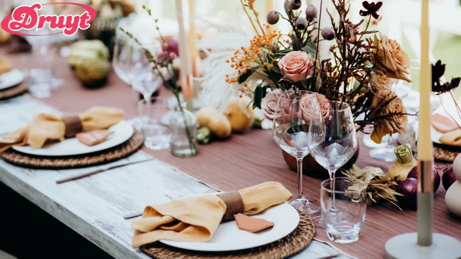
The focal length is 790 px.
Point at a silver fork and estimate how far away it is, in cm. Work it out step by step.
Position in the image: (139, 214)
Edge pixels: (123, 217), (219, 186)
Apparent span = sqrt((219 - 123)**2 + (217 - 186)**2) = 101 px
Actual span ~ 19.9 cm
Distance from the camera = focal length * actual span / apparent span = 790 * 19.9 / 101 = 155.7 cm
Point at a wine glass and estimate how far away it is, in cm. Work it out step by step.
Position in the image: (332, 140)
Edge pixels: (331, 100), (338, 216)
Apparent span = sqrt((338 - 331)**2 + (216 - 100)**2) = 116 px
Actual span ~ 19.3 cm
Distance from the camera = focal length * actual span / apparent span = 790 * 19.3 / 116 = 131.4 cm
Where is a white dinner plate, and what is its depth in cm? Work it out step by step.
Position in the image: (247, 238)
Edge pixels: (160, 241), (298, 217)
Apparent span = sqrt((298 - 160)**2 + (241 - 217)**2) = 140 px
Actual span ~ 22.9 cm
Distance from the camera = focal length * actual span / apparent span = 790 * 22.9 / 140 = 129.2 cm
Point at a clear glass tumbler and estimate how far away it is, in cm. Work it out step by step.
Position in the image: (346, 204)
Edge pixels: (343, 177), (343, 243)
Apparent span = 243 - 177 = 66 px
Actual span ~ 10.8 cm
Distance from the camera = focal length * actual span / apparent span = 790 * 10.8 / 66 = 129.3 cm
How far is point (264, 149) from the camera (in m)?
1.787
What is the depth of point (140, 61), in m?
2.048
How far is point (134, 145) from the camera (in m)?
1.805
